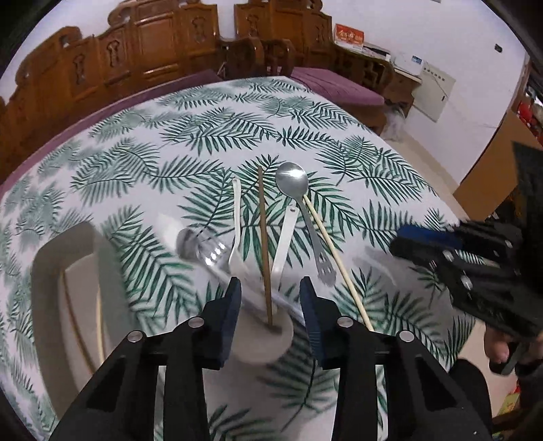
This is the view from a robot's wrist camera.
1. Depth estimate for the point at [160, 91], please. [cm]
73.4 cm
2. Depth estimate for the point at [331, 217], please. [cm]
24.7 cm
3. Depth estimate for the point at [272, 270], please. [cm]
18.5 cm
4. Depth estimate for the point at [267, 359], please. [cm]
13.8 cm
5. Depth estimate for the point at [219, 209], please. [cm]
24.0 cm
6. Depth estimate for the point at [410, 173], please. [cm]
32.3 cm
